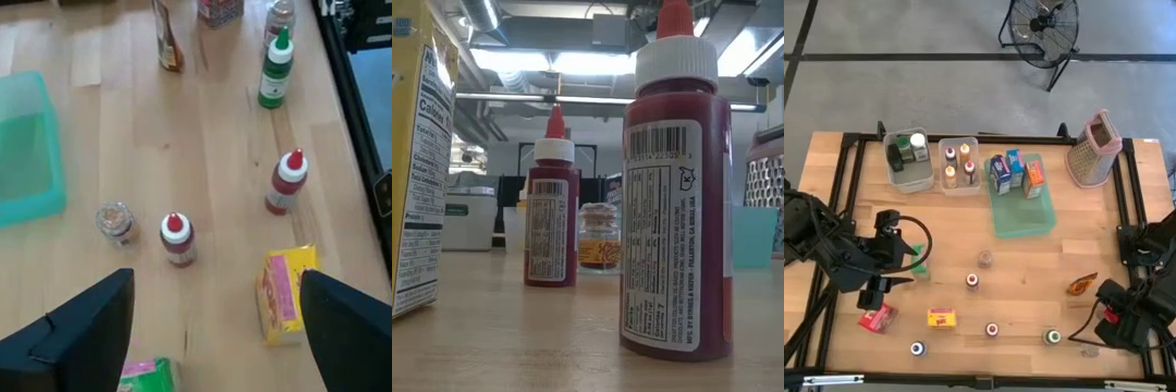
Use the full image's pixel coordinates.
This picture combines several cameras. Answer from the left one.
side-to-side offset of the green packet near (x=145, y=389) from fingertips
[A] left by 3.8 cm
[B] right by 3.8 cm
A
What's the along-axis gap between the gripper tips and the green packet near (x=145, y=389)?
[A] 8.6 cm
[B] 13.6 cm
B
